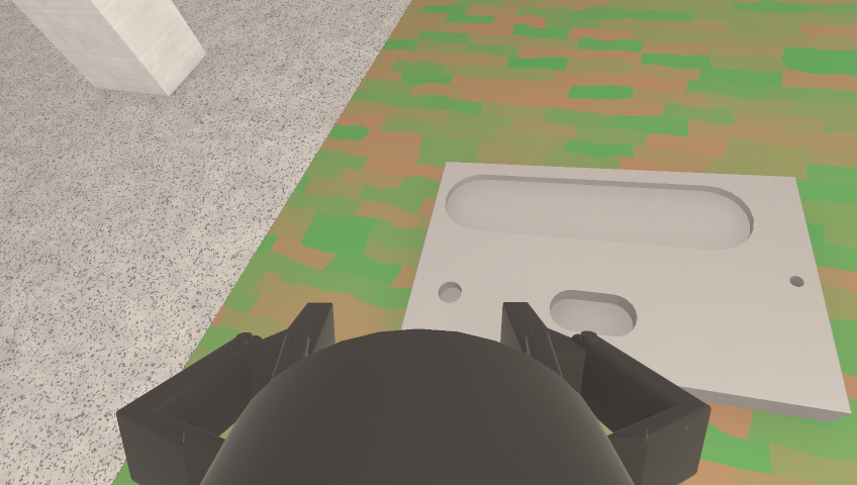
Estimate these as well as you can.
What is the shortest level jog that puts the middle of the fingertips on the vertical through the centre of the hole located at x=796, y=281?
0.146 meters.

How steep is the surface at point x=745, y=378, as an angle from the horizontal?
0 deg.

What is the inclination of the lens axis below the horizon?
55 deg.

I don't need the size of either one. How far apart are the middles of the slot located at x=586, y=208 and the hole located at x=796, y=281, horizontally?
0.084 meters.

